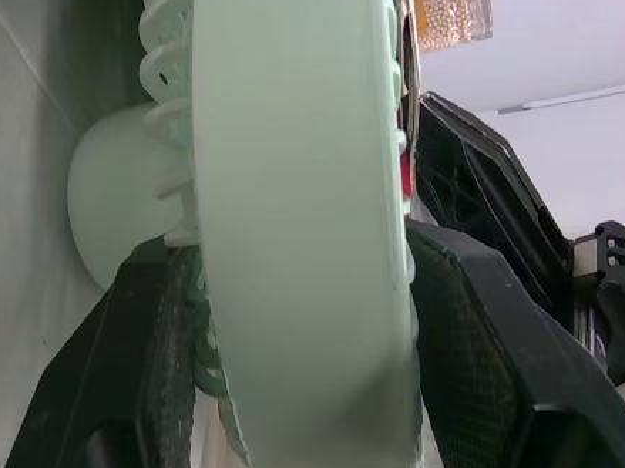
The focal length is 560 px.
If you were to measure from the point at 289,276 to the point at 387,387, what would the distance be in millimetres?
19

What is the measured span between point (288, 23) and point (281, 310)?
0.116 ft

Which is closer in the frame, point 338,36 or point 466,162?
point 338,36

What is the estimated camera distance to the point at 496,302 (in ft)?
0.223

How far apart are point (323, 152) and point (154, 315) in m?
0.027

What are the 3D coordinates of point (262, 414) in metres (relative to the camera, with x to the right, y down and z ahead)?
(-0.007, 0.024, 0.075)

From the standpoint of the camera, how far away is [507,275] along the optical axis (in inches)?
2.99

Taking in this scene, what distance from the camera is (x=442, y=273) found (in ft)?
0.246

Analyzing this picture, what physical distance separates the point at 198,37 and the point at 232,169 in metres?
0.018

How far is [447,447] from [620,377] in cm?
11.4

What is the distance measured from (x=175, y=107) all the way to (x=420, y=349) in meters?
0.047

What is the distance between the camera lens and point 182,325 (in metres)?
0.072

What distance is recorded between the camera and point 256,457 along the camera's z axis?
8.0 centimetres

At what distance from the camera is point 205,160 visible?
0.224ft

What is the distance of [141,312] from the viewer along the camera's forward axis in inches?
2.54

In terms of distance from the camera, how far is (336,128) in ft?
0.217

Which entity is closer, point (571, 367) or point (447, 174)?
point (571, 367)

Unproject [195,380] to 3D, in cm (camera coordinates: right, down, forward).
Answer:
(-1.7, 2.1, 8.1)

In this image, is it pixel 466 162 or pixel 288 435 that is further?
pixel 466 162

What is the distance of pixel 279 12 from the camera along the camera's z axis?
6.8cm

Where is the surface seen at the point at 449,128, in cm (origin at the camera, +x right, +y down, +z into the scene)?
(3.6, -2.8, 14.8)
